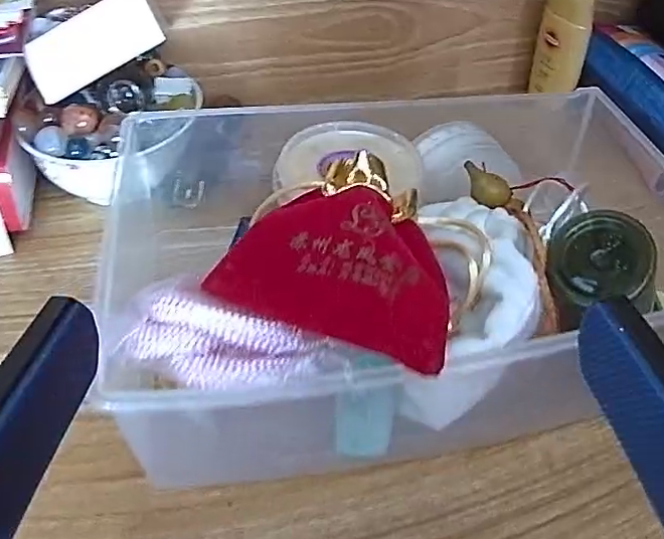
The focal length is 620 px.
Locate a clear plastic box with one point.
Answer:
(609, 177)

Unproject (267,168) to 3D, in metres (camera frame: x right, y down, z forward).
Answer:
(-0.034, -0.052, 0.316)

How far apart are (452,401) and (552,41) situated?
12.17 inches

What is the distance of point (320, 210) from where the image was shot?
0.210m

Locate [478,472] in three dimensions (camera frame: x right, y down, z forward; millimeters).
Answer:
(59, 86, 243)

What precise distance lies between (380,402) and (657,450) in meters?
0.124

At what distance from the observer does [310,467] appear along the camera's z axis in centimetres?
23.3

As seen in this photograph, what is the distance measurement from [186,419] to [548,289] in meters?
0.129

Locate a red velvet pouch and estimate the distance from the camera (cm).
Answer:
(341,287), 18.9 cm

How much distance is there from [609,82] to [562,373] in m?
0.273

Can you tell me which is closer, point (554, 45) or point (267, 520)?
point (267, 520)

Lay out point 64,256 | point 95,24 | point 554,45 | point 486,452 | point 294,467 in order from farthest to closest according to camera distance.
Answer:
point 554,45
point 64,256
point 95,24
point 486,452
point 294,467

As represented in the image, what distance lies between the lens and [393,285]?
0.620 feet

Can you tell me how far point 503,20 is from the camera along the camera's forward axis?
0.425 meters

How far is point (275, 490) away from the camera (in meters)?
0.234

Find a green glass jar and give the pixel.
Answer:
(603,261)

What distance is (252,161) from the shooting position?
311mm

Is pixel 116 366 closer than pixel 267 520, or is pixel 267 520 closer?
pixel 116 366

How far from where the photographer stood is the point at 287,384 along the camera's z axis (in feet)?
0.598

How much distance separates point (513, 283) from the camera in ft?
0.677
